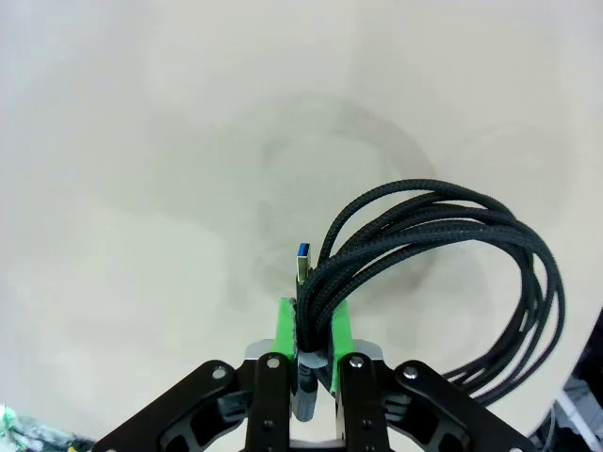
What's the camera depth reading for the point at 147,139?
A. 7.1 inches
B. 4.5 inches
A
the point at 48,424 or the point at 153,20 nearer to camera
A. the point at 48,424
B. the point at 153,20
B
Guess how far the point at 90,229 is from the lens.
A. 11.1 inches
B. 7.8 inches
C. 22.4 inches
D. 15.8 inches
B
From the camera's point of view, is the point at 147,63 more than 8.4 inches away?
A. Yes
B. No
B
